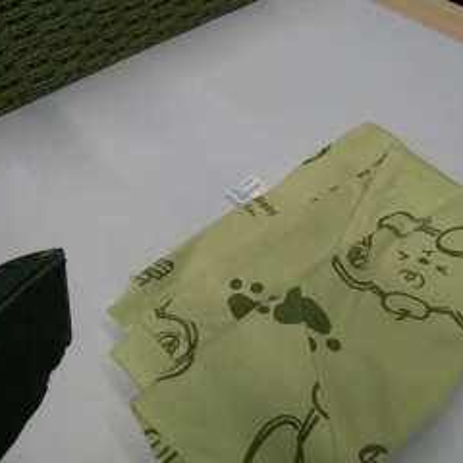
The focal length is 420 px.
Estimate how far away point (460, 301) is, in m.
0.21
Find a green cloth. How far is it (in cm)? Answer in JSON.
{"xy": [294, 352], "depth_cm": 18.8}
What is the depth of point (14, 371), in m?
0.06
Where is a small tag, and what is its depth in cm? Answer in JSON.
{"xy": [251, 188], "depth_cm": 28.8}
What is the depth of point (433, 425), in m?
0.20
